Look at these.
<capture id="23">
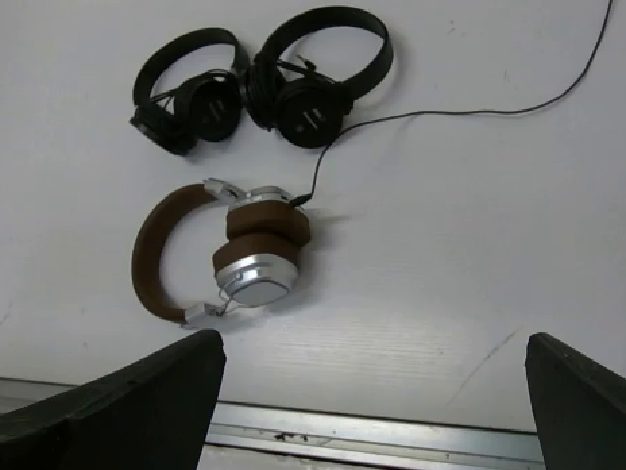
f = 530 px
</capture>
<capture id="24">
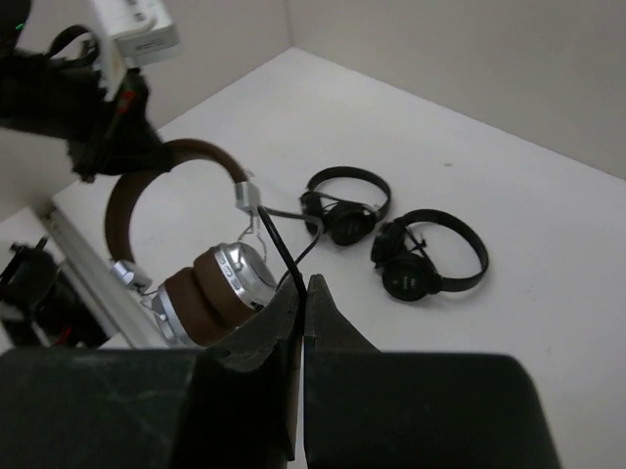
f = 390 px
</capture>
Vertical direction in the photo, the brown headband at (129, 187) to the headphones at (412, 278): down.
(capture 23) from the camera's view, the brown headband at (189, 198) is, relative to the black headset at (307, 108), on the left.
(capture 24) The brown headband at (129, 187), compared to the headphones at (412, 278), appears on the left side in the image.
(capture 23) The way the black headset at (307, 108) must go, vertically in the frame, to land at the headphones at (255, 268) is down.
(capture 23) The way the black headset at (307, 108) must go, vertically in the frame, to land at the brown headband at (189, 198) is down.
